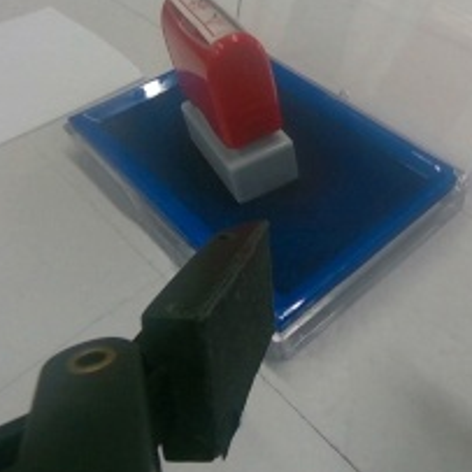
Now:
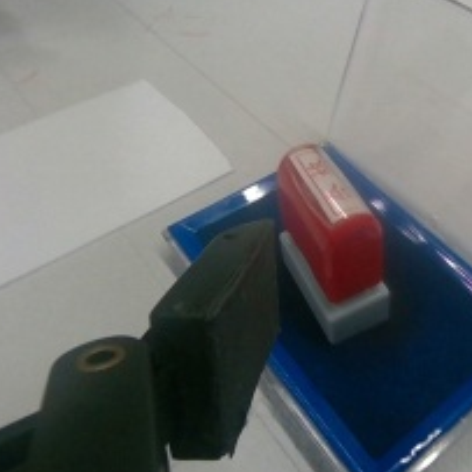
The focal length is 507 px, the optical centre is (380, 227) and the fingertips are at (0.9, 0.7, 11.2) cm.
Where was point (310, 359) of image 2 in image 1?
[218, 220]
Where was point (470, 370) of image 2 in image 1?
[381, 213]
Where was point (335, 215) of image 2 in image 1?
[214, 36]
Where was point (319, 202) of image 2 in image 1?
[200, 30]
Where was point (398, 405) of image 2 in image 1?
[307, 249]
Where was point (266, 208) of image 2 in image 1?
[171, 96]
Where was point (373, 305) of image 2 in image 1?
[275, 156]
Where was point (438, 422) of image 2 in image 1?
[347, 258]
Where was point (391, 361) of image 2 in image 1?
[300, 212]
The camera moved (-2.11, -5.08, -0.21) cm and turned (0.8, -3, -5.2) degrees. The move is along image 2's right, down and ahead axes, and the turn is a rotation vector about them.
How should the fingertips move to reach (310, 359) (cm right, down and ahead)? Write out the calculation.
In image 1: (218, 220)
Lens distortion: small
Corrected for the turn = (218, 220) rotated by (-0.8, 3, 5.2) degrees = (248, 214)
Shift in y = 214 - 359 = -145 px
Pixels from centre = 214 - 227 = -13 px
Depth = (focal length * move down - pixels from centre * move ahead) / shift = (507 * (-5.08) - (-13) * (-0.21)) / (-145) = (-2575.56 - 2.73) / (-145) = -2578.29 / (-145) = 17.8 cm
Right of the camera = (x - centre x) * depth / focal length = (310 - 380) * 17.8 / 507 = -2.5 cm
Down from the camera = (y - centre y) * depth / focal length = (359 - 227) * 17.8 / 507 = 4.6 cm
Offset = (right, down, depth) - fingertips = (-2.5, 4.6, 17.8) - (0.9, 0.7, 11.2) = (-3.4, 3.9, 6.6) cm
Between the fingers? no
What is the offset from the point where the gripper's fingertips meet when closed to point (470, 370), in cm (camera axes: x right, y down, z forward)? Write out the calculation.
In image 1: (381, 213)
Lens distortion: small
Corrected for the turn = (381, 213) rotated by (-0.8, 3, 5.2) degrees = (408, 221)
Shift in y = 221 - 370 = -149 px
Pixels from centre = 221 - 227 = -6 px
Depth = (focal length * move down - pixels from centre * move ahead) / shift = (507 * (-5.08) - (-6) * (-0.21)) / (-149) = (-2575.56 - 1.26) / (-149) = -2576.82 / (-149) = 17.3 cm
Right of the camera = (x - centre x) * depth / focal length = (470 - 380) * 17.3 / 507 = 3.1 cm
Down from the camera = (y - centre y) * depth / focal length = (370 - 227) * 17.3 / 507 = 4.9 cm
Offset = (right, down, depth) - fingertips = (3.1, 4.9, 17.3) - (0.9, 0.7, 11.2) = (2.2, 4.2, 6.1) cm
Between the fingers? no
